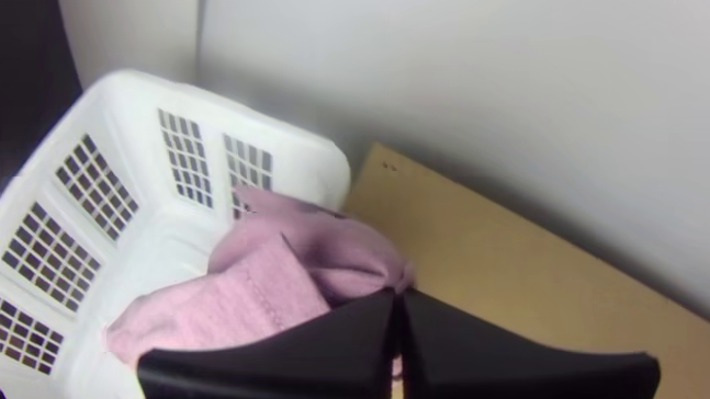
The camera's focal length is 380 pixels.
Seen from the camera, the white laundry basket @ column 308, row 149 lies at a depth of 17.2 in.
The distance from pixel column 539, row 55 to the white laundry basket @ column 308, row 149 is 12.9 in.
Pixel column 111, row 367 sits 21.0 in from the camera.
